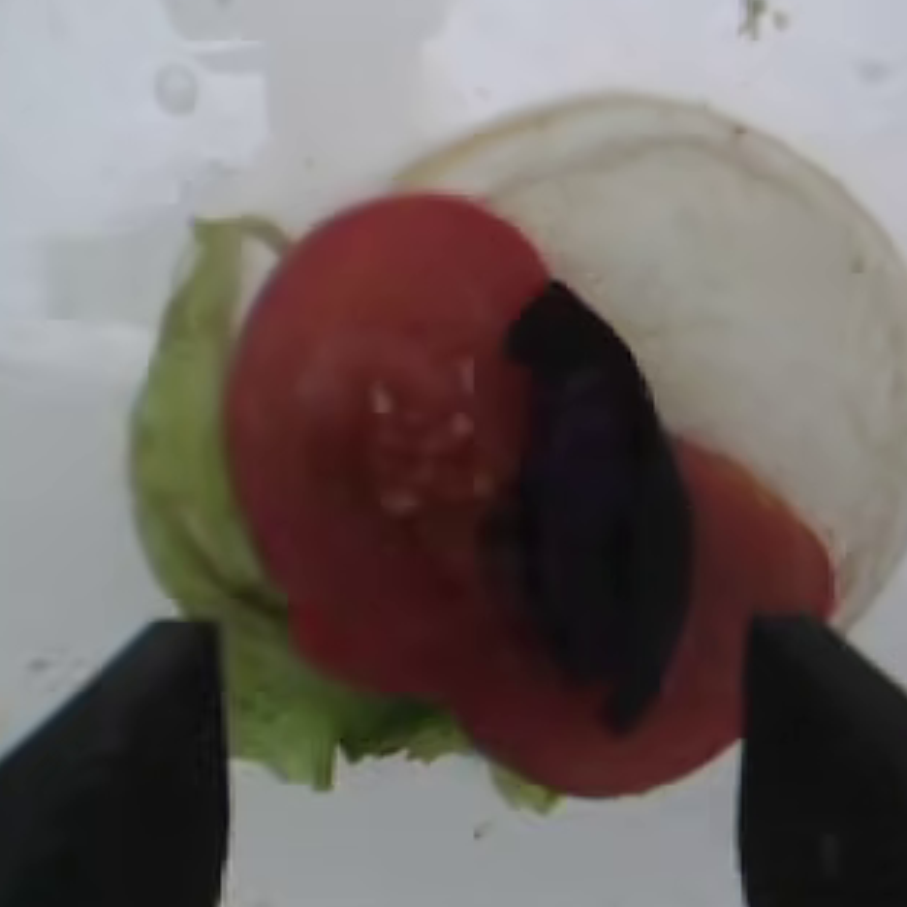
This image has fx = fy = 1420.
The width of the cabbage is 2 centimeters.
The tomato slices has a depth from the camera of 18 centimeters.
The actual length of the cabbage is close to 5 centimeters.
